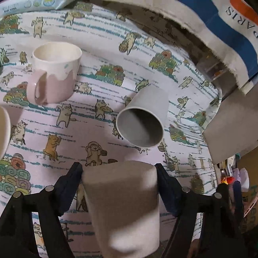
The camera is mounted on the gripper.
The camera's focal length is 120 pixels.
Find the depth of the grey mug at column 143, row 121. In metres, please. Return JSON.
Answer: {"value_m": 0.267}
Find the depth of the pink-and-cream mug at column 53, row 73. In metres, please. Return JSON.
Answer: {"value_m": 0.135}
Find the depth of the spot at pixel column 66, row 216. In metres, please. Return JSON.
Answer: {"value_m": 0.114}
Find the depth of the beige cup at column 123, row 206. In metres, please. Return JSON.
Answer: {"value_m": 0.075}
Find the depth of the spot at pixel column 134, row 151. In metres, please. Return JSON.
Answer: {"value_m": 0.223}
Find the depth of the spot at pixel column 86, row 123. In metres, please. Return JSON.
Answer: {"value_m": 0.206}
